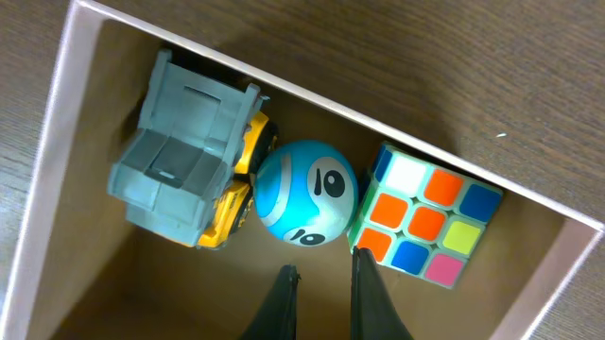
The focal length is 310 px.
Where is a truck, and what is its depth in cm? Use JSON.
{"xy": [202, 143], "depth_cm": 14.5}
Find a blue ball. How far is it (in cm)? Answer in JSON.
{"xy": [305, 184], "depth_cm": 14.9}
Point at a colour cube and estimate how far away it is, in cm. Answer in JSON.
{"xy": [429, 207], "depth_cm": 14.9}
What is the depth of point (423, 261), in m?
0.15
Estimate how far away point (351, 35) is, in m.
0.19
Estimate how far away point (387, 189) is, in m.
0.15
